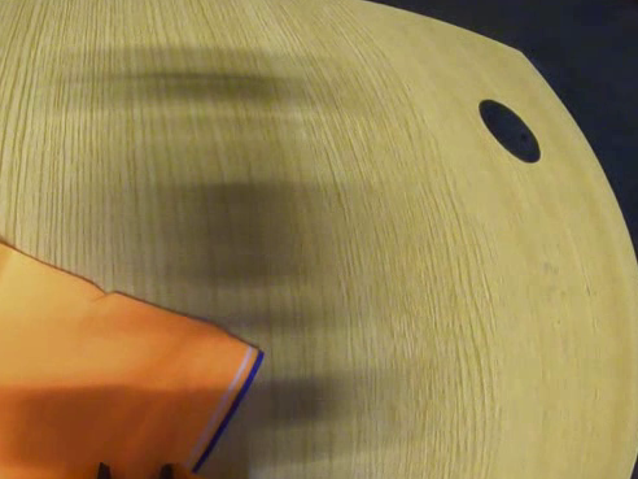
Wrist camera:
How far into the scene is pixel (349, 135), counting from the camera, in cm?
Roughly 19 cm

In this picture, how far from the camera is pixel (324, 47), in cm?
Roughly 21 cm

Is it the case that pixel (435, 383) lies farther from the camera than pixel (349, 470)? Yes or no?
Yes

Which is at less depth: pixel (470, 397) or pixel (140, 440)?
Pixel (140, 440)

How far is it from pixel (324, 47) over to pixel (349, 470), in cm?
Roughly 22 cm

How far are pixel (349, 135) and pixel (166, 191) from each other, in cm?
Roughly 9 cm

